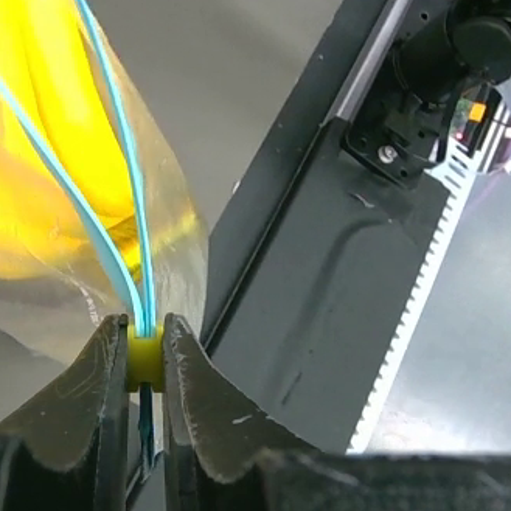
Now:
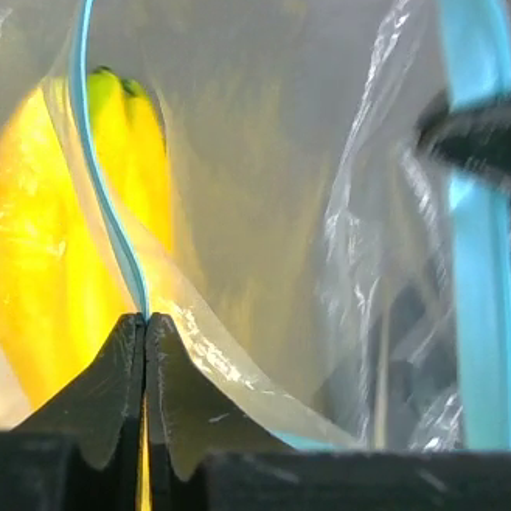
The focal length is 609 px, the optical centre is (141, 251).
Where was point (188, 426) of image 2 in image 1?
on the gripper
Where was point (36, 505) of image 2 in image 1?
on the gripper
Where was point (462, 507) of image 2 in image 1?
on the gripper
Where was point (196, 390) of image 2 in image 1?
on the gripper
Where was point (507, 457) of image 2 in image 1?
on the gripper
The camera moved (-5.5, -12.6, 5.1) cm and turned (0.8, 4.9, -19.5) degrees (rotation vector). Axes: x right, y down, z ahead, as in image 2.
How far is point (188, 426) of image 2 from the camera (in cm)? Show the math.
In image 1: it moves with the camera, so can't triangulate
Depth ≈ 8.1 cm
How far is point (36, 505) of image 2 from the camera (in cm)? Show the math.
In image 1: it moves with the camera, so can't triangulate
Depth ≈ 3.3 cm
